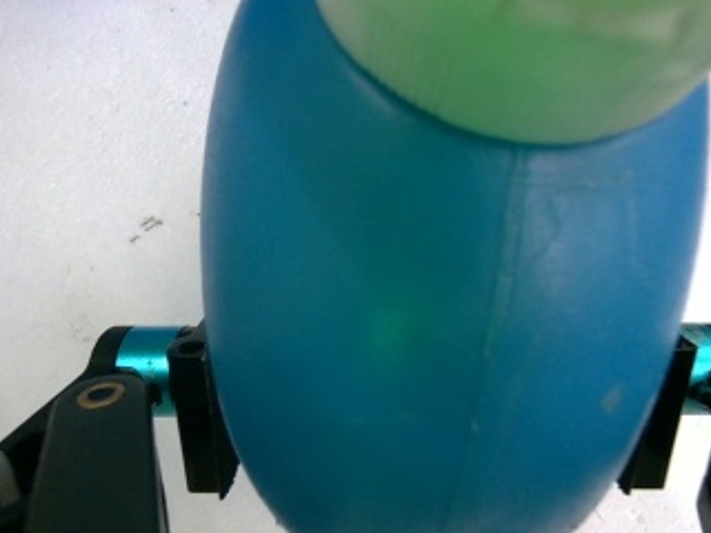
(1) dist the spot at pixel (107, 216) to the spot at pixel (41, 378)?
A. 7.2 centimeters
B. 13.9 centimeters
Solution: A. 7.2 centimeters
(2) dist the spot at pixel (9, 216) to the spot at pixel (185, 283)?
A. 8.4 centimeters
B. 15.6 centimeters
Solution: A. 8.4 centimeters
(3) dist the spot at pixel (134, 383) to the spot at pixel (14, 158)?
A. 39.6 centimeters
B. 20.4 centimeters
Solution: B. 20.4 centimeters
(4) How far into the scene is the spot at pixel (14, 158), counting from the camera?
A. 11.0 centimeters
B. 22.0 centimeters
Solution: B. 22.0 centimeters
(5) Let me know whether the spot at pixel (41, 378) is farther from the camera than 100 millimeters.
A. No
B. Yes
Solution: B. Yes
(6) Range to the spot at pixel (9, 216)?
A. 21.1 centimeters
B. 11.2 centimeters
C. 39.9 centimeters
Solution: A. 21.1 centimeters
